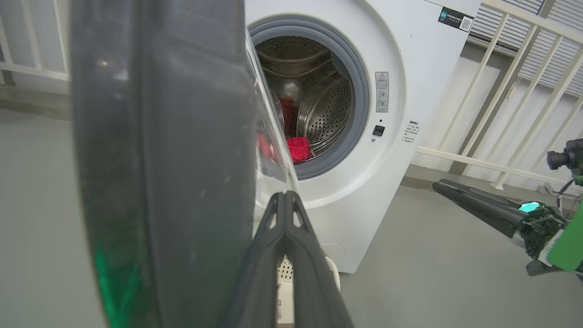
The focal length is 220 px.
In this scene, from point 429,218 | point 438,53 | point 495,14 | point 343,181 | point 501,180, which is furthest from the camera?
point 501,180

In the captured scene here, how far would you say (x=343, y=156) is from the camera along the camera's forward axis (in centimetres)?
49.8

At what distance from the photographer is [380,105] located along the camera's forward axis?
1.471 feet

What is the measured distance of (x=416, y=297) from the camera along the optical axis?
62.7 centimetres

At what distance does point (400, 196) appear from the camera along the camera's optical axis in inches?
45.27

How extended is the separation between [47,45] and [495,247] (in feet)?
7.389

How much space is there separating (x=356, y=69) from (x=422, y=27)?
0.126 metres

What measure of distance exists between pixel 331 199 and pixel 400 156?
0.597 ft

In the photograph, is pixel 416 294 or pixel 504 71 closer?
pixel 416 294

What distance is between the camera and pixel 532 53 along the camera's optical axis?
871mm

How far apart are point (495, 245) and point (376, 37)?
3.529ft

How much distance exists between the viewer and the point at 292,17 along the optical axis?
0.373 meters

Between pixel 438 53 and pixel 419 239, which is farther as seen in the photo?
pixel 419 239

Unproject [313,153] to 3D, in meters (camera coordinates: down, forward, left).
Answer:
(-0.013, 0.597, -0.067)

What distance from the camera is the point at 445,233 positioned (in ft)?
3.070

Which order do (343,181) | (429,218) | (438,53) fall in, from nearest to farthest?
1. (438,53)
2. (343,181)
3. (429,218)

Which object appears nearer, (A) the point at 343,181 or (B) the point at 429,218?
(A) the point at 343,181

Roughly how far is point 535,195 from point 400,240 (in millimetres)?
1239

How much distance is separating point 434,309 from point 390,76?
640 mm

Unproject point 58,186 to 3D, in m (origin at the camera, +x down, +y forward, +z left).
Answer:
(0.098, 0.755, 0.802)

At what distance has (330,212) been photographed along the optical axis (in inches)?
21.52

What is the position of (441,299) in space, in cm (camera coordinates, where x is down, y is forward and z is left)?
(41.4, 63.2, -45.1)

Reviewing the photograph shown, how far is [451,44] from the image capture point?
1.259ft
